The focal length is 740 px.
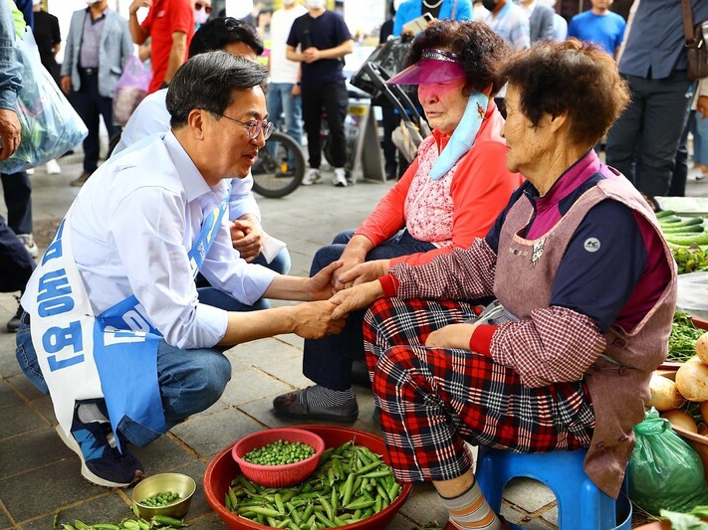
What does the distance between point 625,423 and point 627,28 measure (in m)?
4.50

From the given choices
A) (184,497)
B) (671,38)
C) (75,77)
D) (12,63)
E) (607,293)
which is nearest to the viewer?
(607,293)

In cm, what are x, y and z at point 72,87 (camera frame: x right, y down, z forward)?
(-336, -212, 884)

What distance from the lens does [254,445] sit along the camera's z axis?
107 inches

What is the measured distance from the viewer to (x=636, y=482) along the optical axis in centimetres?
250

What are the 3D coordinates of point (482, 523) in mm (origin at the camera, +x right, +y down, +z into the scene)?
(375, 757, 2177)

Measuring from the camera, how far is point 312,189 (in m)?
9.07

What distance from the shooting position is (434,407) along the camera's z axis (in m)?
2.09

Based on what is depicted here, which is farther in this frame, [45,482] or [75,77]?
[75,77]

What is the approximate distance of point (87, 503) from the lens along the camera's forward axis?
258 cm

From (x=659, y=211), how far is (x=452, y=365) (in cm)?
376

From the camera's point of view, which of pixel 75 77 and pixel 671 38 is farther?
pixel 75 77

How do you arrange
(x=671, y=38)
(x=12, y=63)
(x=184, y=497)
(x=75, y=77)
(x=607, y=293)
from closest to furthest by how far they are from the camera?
(x=607, y=293)
(x=184, y=497)
(x=12, y=63)
(x=671, y=38)
(x=75, y=77)

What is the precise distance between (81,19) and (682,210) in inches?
268

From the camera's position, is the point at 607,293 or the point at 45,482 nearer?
the point at 607,293

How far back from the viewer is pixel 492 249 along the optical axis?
2543 millimetres

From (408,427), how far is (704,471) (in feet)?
4.03

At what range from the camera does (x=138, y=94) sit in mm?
8217

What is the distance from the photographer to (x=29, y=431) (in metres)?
3.10

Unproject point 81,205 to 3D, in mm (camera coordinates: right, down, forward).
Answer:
(-964, -211, 2622)

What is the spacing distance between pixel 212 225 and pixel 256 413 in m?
0.95

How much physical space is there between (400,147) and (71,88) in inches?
202

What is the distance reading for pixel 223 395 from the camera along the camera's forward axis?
136 inches
